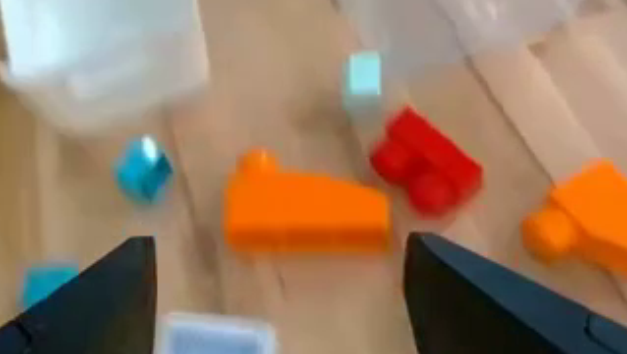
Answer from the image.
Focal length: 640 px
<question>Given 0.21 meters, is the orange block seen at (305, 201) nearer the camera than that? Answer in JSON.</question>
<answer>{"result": false}</answer>
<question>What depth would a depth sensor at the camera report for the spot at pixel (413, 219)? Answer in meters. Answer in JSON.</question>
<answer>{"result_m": 0.398}</answer>
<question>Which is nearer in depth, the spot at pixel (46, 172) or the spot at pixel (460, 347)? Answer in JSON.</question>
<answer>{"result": "spot at pixel (460, 347)"}</answer>
